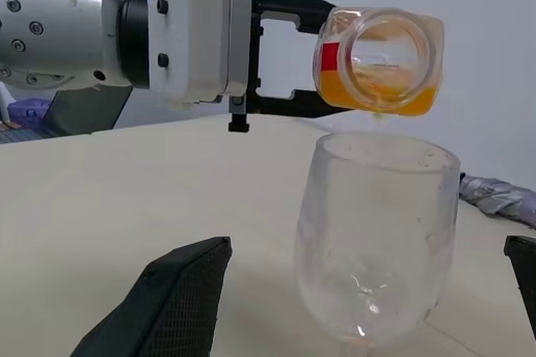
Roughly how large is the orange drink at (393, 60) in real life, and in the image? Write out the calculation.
Physical size ≈ 5.5 cm
Opposite edges: (314, 54), (442, 65)
Apparent size = √((442 − 314)² + (65 − 54)²) = 128 px
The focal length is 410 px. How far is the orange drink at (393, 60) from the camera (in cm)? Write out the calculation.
Distance from the camera = focal length × physical size ÷ apparent size = 410 × 5.5 ÷ 128 = 17.6 cm
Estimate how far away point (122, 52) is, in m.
0.21
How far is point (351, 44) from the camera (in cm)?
17.0
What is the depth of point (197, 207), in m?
0.48
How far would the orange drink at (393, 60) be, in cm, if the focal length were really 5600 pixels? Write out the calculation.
Distance from the camera = focal length × physical size ÷ apparent size = 5600 × 5.5 ÷ 128 = 240.6 cm
